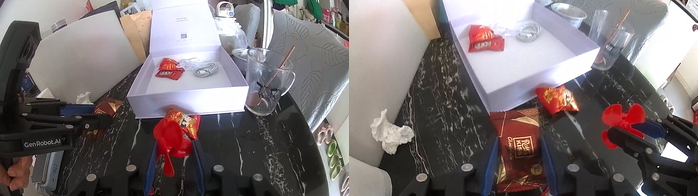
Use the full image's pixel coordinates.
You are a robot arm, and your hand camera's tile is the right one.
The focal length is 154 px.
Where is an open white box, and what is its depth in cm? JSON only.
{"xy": [541, 86], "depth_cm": 23.6}
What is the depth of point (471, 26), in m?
0.305
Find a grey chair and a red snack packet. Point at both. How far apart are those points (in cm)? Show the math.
Grey chair: at (613, 8), depth ≈ 42.9 cm
Red snack packet: at (557, 100), depth ≈ 21.0 cm
Offset in the image plane ≈ 44.9 cm
Depth offset = 42.9 − 21.0 = 21.9 cm
Distance = √(offset in the image plane² + depth offset²) = √(44.9² + 21.9²) = 50.0 cm
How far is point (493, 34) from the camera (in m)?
0.315
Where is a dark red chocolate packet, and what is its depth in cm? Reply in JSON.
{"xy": [518, 149], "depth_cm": 11.4}
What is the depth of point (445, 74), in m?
0.271
